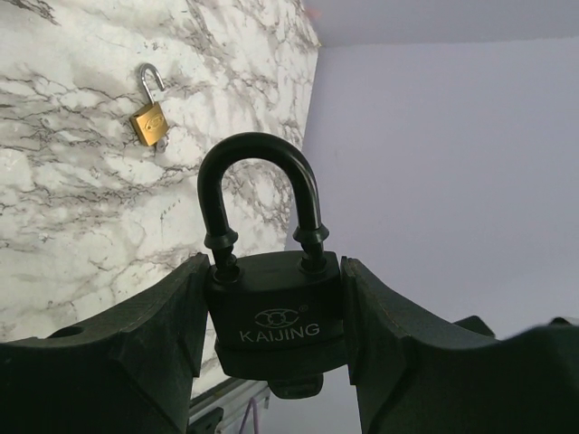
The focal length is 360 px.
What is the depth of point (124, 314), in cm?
8.6
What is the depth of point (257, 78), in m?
0.56
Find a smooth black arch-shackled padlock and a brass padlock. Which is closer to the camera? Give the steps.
Smooth black arch-shackled padlock: pixel (274, 303), depth ≈ 13.2 cm
Brass padlock: pixel (149, 122), depth ≈ 34.8 cm
Compare the depths: 13.2 < 34.8
Answer: smooth black arch-shackled padlock
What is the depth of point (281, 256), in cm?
14.7
